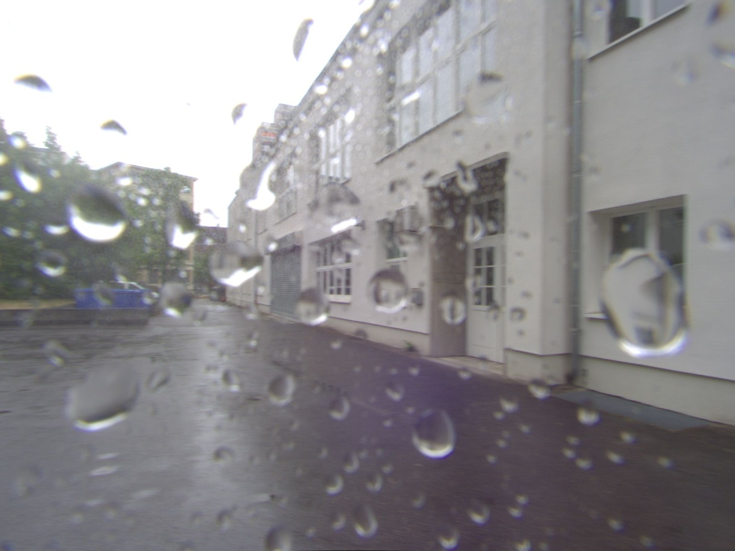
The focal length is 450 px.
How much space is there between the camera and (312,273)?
18.1m

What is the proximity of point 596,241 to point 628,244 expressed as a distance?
4.88 metres

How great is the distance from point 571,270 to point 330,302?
9673mm

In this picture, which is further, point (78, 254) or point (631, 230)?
point (78, 254)

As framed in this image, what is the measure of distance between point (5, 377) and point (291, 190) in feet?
52.4

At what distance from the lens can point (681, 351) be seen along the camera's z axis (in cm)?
546

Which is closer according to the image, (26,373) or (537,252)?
(537,252)

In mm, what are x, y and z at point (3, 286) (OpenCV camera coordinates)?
(-17937, 514, 21607)

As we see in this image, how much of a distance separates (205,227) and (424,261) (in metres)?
49.7

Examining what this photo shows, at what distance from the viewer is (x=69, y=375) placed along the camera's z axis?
7267mm

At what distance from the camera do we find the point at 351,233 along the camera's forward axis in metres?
14.7

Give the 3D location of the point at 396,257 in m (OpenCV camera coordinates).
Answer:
(0.78, -0.47, 12.24)

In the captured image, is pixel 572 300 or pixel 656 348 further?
pixel 572 300

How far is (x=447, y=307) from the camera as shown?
377 inches

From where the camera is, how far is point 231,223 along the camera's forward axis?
1629 inches

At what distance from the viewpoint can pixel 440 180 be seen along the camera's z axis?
29.7 ft

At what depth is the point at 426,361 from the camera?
9.02 meters

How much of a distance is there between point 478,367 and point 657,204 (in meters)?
3.88

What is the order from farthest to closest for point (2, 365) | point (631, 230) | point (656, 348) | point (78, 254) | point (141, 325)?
point (78, 254) > point (141, 325) > point (631, 230) > point (2, 365) > point (656, 348)

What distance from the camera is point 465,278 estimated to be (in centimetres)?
967

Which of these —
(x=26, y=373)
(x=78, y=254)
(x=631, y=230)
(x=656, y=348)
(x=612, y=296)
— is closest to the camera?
(x=656, y=348)

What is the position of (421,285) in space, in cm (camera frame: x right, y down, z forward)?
(117, 20, 979)

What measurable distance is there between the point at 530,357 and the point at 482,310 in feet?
7.95
